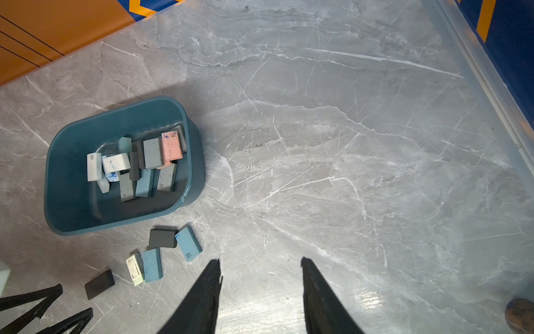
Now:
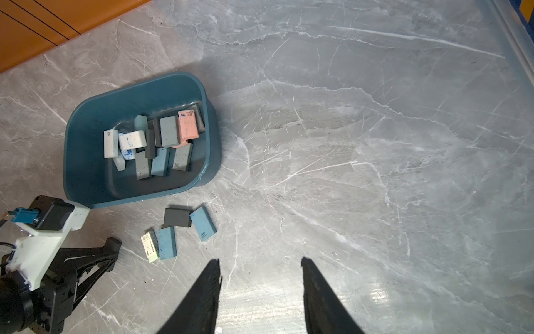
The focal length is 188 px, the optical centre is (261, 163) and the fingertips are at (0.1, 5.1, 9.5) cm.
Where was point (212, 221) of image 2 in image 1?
[197, 240]
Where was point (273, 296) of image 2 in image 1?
[259, 313]
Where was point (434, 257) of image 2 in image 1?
[409, 267]
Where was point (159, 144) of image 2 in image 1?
[143, 166]
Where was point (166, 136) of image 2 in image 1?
[149, 158]
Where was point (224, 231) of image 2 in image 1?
[209, 250]
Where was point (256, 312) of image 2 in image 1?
[242, 331]
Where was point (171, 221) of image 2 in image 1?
[156, 243]
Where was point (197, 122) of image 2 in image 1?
[181, 143]
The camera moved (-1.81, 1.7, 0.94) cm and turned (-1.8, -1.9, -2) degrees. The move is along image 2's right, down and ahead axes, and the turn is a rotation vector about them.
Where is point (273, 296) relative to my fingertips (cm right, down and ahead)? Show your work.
In image 1: (259, 313)
Lens distortion: small
With the camera's turn undone = (259, 313) rotated by (1.8, 1.9, 2) degrees = (260, 303)
Parallax in x = 260 − 273 = -13 px
Pixels from centre = 260 − 261 = -1 px
Depth = (focal length × move right − pixels from centre × move ahead) ÷ parallax = (188 × (-1.81) − (-1) × 0.94) ÷ (-13) = (-340.28 − (-0.94)) ÷ (-13) = -339.34 ÷ (-13) = 26.1 cm
Right of the camera ≈ 1.8 cm
Down from the camera ≈ 17.3 cm
From the fingertips = (right, down, depth) − fingertips = (1.8, 17.3, 26.1) − (0.1, 5.1, 9.5) = (1.7, 12.2, 16.6) cm
Is that point where the fingertips would close? no
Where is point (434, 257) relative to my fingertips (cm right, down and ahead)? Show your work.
In image 1: (409, 267)
Lens distortion: small
With the camera's turn undone = (409, 267) rotated by (1.8, 1.9, 2) degrees = (413, 267)
Parallax in x = 413 − 434 = -21 px
Pixels from centre = 413 − 261 = 152 px
Depth = (focal length × move right − pixels from centre × move ahead) ÷ parallax = (188 × (-1.81) − 152 × 0.94) ÷ (-21) = (-340.28 − 142.88) ÷ (-21) = -483.16 ÷ (-21) = 23.0 cm
Right of the camera ≈ 21.3 cm
Down from the camera ≈ 10.8 cm
From the fingertips = (right, down, depth) − fingertips = (21.3, 10.8, 23.0) − (0.1, 5.1, 9.5) = (21.2, 5.7, 13.5) cm
Is that point where the fingertips would close? no
